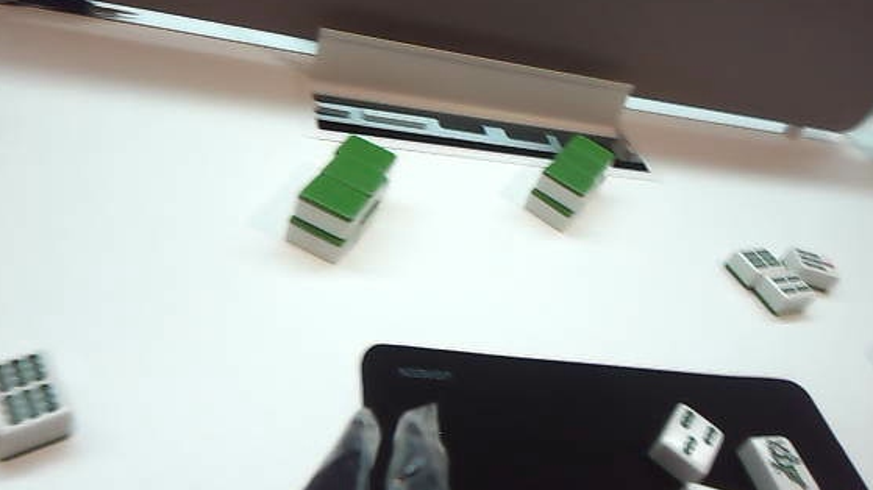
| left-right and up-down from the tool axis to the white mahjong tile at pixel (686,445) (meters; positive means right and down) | [0.156, 0.296] |
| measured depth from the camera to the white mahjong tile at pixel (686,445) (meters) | 0.454 |
